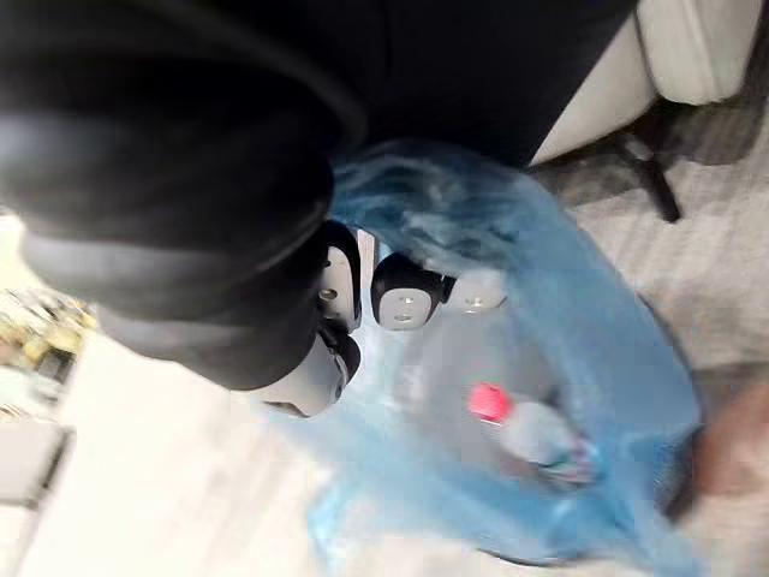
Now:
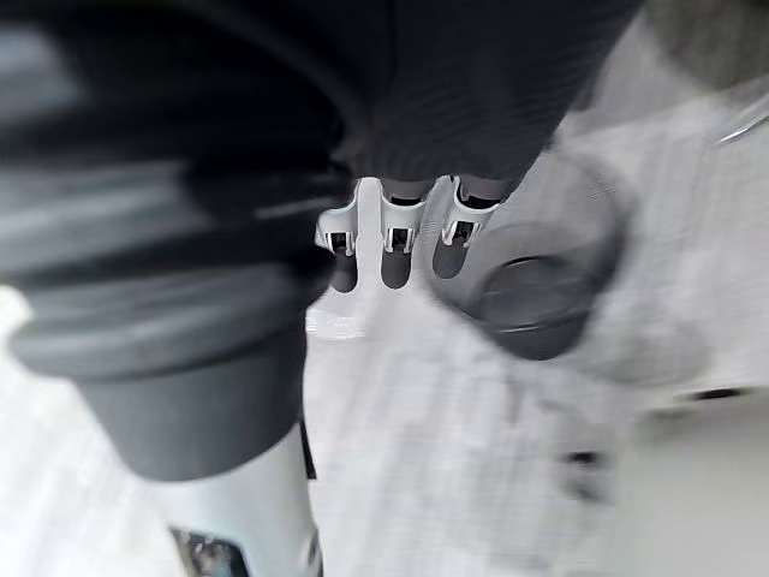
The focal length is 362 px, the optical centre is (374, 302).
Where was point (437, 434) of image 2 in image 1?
[430, 551]
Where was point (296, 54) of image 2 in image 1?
on the gripper
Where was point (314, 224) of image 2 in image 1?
on the gripper
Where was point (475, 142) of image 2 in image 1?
on the gripper
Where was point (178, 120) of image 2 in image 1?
on the gripper
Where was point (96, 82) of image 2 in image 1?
on the gripper
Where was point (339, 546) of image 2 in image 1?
out of view
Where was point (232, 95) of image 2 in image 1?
on the gripper
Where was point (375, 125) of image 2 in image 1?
on the gripper
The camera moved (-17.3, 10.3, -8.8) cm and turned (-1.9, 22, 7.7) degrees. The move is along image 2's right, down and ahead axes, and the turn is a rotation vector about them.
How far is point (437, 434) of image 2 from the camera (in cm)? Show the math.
Match in image 1: (430, 551)
Lens distortion: small
With the camera's turn undone = (430, 551) rotated by (1.9, -22, -7.7) degrees = (322, 533)
Disparity in x = 322 - 437 = -115 px
Pixels from centre = 322 - 374 = -52 px
Depth = (focal length * move right - pixels from centre * move ahead) / disparity = (362 * (-17.3) - (-52) * (-8.8)) / (-115) = (-6262.6 - 457.6) / (-115) = -6720.2 / (-115) = 58.4 cm
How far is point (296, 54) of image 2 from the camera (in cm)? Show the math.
Match in image 1: it moves with the camera, so can't triangulate
Estimated depth ~ 4.3 cm
